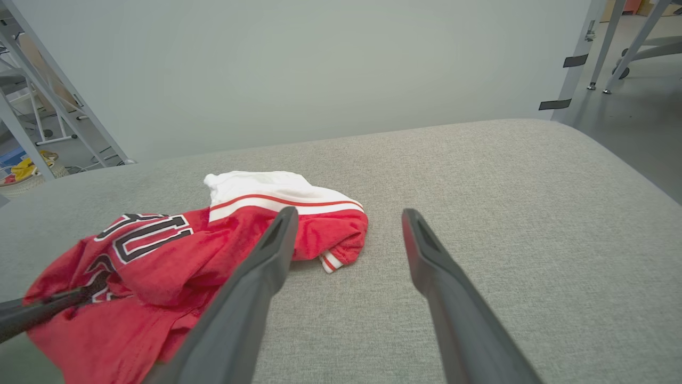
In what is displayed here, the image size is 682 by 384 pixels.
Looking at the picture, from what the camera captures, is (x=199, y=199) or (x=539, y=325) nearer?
(x=539, y=325)

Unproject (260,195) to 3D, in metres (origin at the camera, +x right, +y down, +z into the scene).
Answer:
(-0.071, 0.004, 0.232)

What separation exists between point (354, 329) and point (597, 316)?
174 millimetres

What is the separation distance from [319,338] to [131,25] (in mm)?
718

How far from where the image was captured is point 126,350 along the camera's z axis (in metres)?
0.179

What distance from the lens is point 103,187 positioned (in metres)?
0.425

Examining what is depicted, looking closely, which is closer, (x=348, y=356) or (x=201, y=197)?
(x=348, y=356)

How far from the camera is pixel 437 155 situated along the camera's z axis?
13.91 inches

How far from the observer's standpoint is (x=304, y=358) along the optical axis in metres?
0.187

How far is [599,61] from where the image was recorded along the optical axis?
1.283 m

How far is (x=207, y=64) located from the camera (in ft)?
1.899

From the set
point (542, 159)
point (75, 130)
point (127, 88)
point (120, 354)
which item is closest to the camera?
point (120, 354)

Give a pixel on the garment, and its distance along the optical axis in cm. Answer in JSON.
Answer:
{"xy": [160, 255], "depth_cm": 19.7}

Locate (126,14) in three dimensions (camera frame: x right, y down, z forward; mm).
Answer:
(-448, -370, 519)

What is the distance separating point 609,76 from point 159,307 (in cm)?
207.9

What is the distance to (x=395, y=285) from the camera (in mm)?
216

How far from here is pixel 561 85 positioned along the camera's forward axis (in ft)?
1.793

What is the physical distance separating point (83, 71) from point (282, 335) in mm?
823
